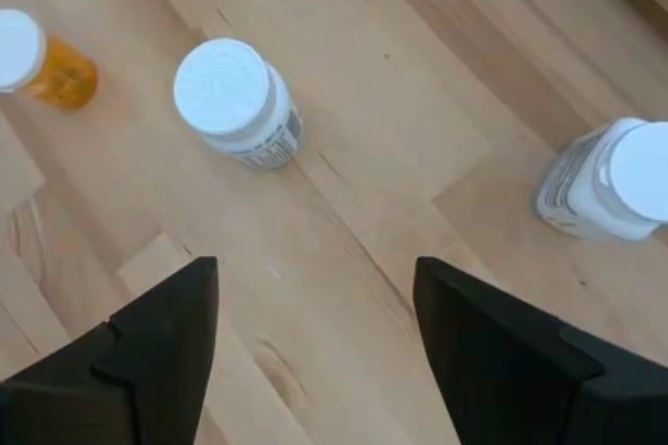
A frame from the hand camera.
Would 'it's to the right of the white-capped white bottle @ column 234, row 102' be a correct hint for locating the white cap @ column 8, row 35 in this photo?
no
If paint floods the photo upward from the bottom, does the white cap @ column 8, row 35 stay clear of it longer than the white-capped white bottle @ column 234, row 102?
yes
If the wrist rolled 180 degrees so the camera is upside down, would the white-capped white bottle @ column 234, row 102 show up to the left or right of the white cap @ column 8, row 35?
left
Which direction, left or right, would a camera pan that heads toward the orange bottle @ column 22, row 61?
left
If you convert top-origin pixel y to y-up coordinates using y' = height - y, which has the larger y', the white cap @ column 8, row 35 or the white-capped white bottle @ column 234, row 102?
the white cap
